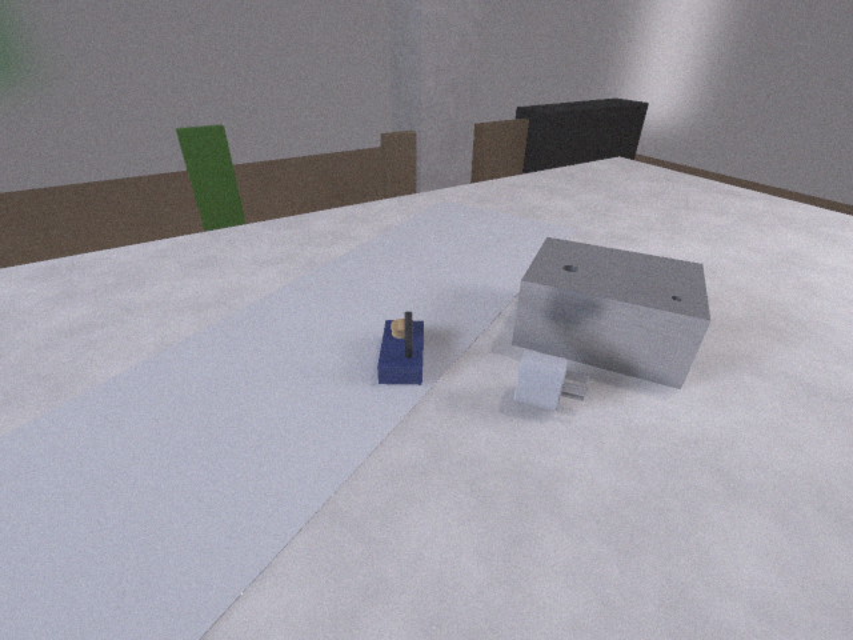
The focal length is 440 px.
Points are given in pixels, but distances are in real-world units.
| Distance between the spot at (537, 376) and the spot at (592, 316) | 74 mm |
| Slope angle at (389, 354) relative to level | 0° |
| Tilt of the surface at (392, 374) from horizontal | 89° |
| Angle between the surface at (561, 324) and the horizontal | 90° |
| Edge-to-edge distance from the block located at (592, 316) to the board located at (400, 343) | 73 mm |
